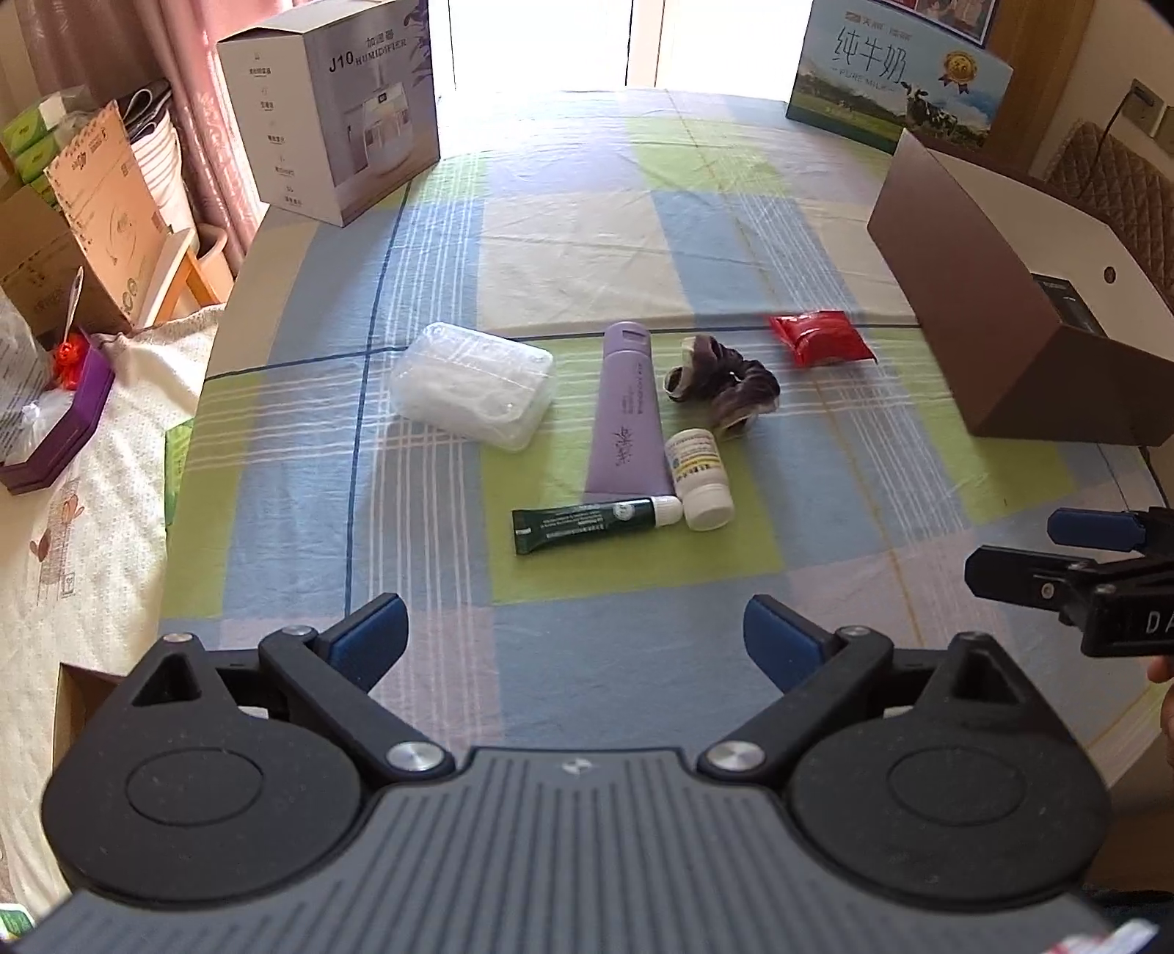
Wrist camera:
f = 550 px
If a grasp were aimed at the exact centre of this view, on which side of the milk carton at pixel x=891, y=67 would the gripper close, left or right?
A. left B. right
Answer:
A
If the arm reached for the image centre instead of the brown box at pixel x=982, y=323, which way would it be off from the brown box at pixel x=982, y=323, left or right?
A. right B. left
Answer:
B
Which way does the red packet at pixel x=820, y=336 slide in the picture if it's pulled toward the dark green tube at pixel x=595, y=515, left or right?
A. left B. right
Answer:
A
